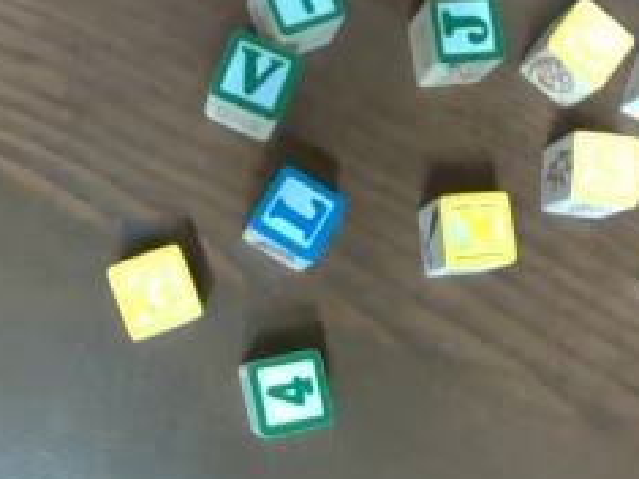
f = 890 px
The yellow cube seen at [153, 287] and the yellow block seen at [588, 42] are 0.21 meters apart.
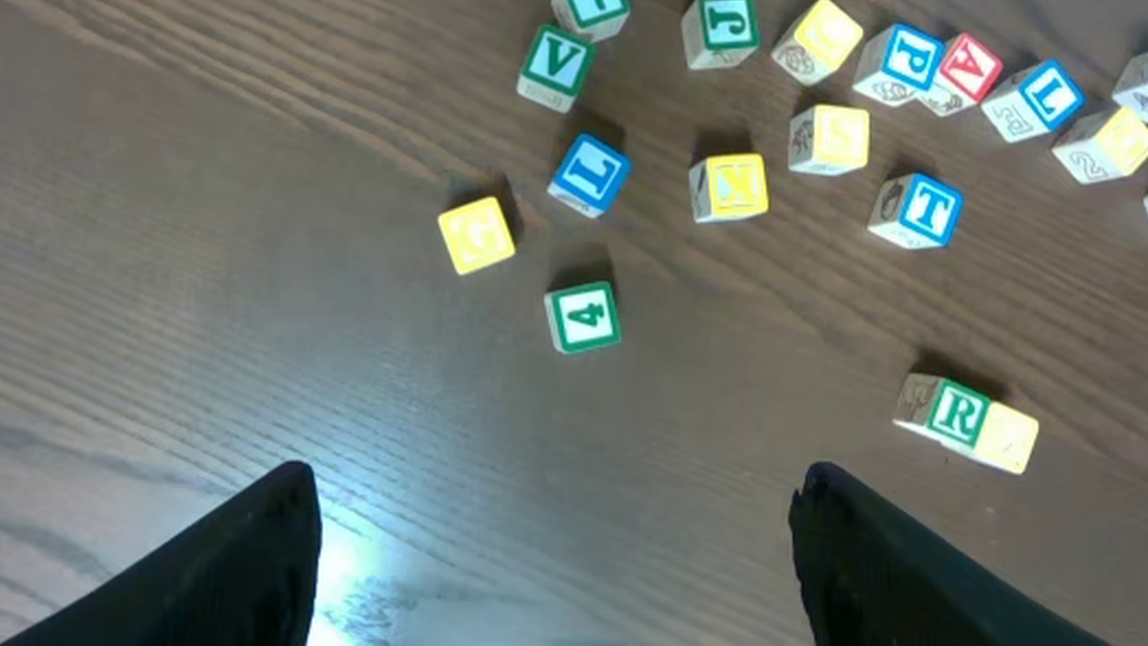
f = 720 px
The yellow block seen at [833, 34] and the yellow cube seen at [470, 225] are 0.22 meters apart.
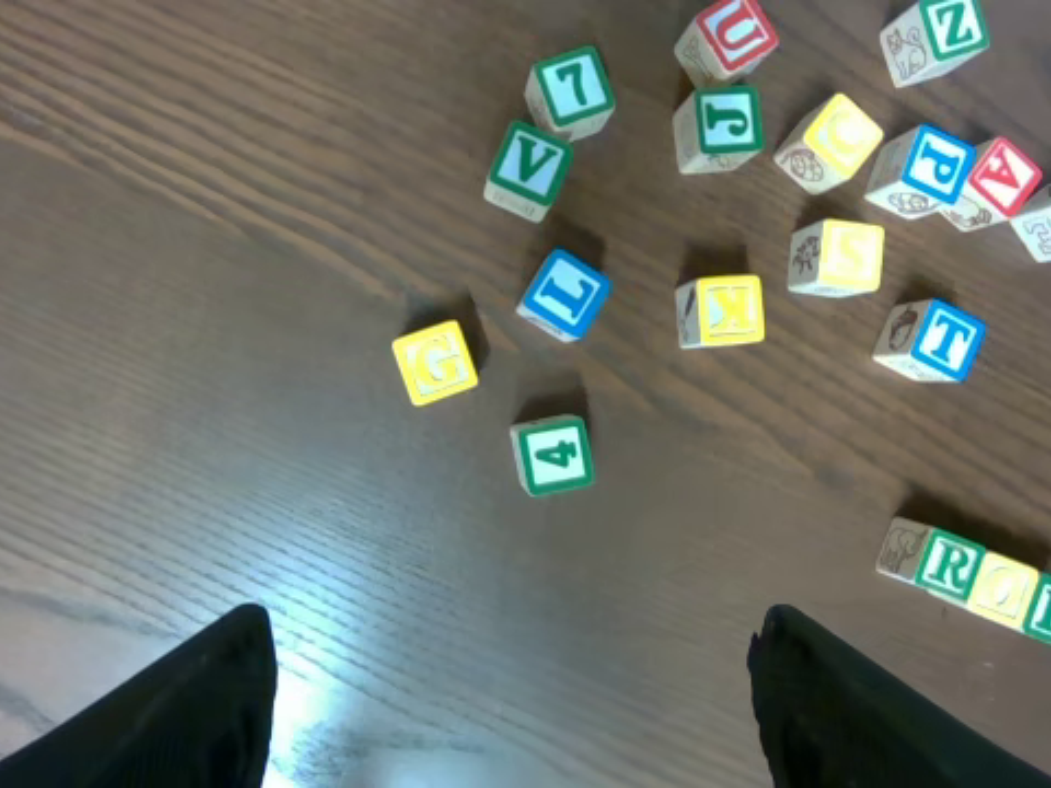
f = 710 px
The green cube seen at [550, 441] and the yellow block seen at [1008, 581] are 0.23 meters apart.
